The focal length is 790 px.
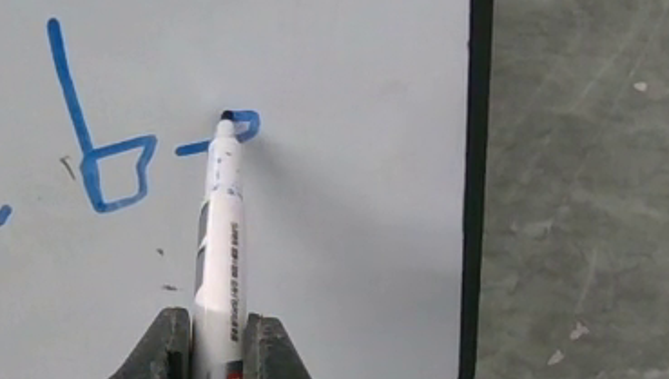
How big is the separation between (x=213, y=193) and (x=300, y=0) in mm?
49

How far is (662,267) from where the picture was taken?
335 mm

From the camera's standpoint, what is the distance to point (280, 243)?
0.221 metres

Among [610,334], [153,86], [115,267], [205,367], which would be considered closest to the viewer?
[205,367]

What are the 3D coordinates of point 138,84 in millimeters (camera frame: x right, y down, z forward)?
(-47, -25, 185)

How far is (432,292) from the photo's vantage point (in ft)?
0.800

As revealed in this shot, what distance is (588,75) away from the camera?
36.5cm

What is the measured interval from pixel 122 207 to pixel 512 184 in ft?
0.625

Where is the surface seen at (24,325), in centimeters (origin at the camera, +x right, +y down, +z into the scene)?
(-9.1, 4.0, 22.0)

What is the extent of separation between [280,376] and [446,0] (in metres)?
0.112

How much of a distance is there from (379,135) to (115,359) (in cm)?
10.6

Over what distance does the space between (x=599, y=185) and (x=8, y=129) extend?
25.0 centimetres

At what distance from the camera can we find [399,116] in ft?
0.673

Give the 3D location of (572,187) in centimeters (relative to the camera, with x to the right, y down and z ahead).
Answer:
(9.9, 0.0, 34.4)

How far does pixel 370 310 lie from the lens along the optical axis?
0.243 metres

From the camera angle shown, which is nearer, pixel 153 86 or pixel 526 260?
pixel 153 86

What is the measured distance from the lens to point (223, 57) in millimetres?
186

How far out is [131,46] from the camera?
179mm

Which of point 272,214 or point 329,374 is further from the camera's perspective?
point 329,374

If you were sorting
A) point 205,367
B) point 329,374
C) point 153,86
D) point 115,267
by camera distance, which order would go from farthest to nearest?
point 329,374, point 115,267, point 153,86, point 205,367

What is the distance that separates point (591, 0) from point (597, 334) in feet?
0.510

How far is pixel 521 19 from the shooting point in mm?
372

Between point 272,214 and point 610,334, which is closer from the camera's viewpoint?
point 272,214
